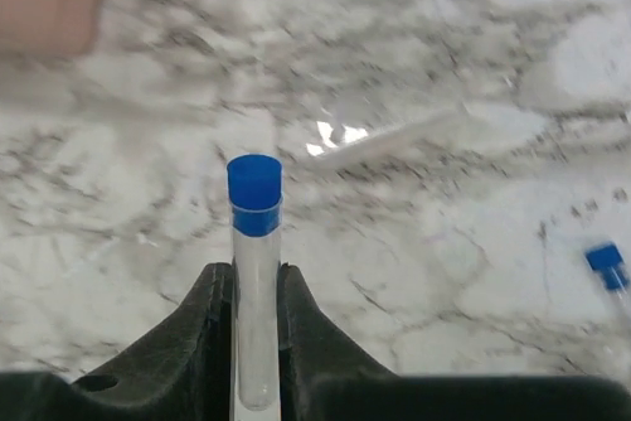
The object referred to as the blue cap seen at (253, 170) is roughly 1.9 cm long.
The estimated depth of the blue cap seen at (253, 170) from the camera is 12.6 cm.
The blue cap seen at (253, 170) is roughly 1.2 cm across.
